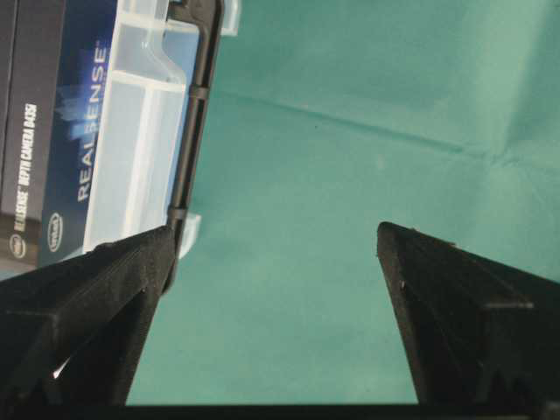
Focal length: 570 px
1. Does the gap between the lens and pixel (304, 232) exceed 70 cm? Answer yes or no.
no
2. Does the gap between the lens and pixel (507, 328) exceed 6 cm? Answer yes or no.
yes
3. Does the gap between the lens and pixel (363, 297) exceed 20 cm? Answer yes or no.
yes
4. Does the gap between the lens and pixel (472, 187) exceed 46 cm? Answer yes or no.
no
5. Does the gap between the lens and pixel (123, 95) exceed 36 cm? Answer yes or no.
no
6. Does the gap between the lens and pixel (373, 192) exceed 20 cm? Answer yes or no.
yes
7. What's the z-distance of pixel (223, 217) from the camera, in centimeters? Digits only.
38.5
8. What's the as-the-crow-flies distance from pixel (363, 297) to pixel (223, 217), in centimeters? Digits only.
10.9
